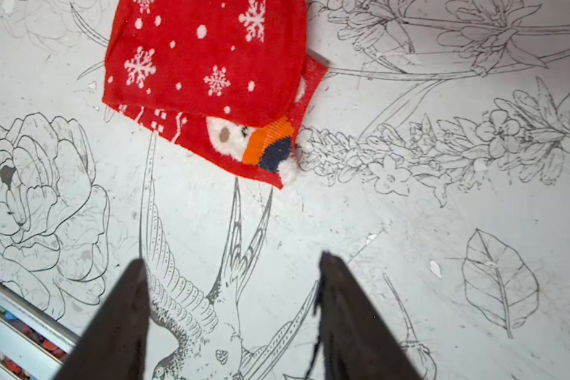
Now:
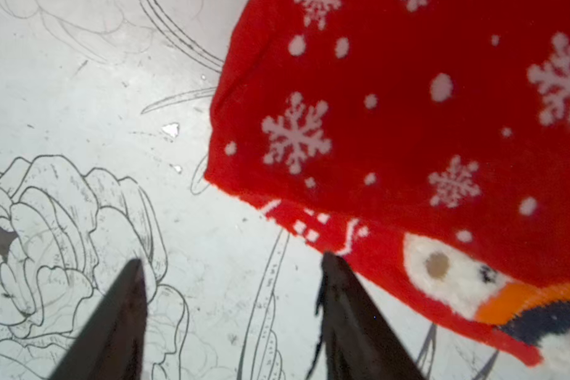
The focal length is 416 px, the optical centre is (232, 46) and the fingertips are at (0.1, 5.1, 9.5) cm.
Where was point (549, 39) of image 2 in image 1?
[247, 0]
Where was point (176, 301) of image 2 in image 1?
[102, 195]
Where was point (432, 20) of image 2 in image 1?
[194, 0]
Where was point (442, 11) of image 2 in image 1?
out of view
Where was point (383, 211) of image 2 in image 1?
[187, 102]
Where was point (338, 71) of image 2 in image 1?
[157, 32]
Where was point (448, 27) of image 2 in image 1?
[202, 2]
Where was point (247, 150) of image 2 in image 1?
[118, 79]
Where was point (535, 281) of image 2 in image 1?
[260, 126]
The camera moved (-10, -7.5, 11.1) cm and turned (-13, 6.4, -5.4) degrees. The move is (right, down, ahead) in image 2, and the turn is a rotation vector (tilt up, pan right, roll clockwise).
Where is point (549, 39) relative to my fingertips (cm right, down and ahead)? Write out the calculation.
Match in image 1: (247, 0)
Lens distortion: small
With the camera's turn undone = (247, 0) rotated by (13, -6.4, 5.4) degrees = (209, -100)
Parallax in x = 209 − 549 = -340 px
Pixels from centre = 209 − 232 = -23 px
Depth = (focal length × move right − pixels from centre × move ahead) / parallax = (416 × (-10) − (-23) × 11.1) / (-340) = (-4160 − (-255.3)) / (-340) = -3904.7 / (-340) = 11.5 cm
Right of the camera = (x − centre x) × depth / focal length = (549 − 232) × 11.5 / 416 = 8.8 cm
Down from the camera = (y − centre y) × depth / focal length = (39 − 46) × 11.5 / 416 = -0.2 cm
Offset = (right, down, depth) − fingertips = (8.8, -0.2, 11.5) − (0.1, 5.1, 9.5) = (8.7, -5.3, 2.0) cm
Between the fingers? no
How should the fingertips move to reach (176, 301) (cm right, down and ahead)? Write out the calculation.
Match in image 1: (102, 195)
Lens distortion: small
With the camera's turn undone = (102, 195) rotated by (13, -6.4, 5.4) degrees = (48, 84)
Parallax in y = 84 − 301 = -217 px
Pixels from centre = 84 − 46 = 38 px
Depth = (focal length × move down − pixels from centre × move ahead) / parallax = (416 × (-7.5) − 38 × 11.1) / (-217) = (-3120 − 421.8) / (-217) = -3541.8 / (-217) = 16.3 cm
Right of the camera ≈ -2.2 cm
Down from the camera ≈ 9.3 cm
Offset = (right, down, depth) − fingertips = (-2.2, 9.3, 16.3) − (0.1, 5.1, 9.5) = (-2.3, 4.2, 6.8) cm
Between the fingers? no
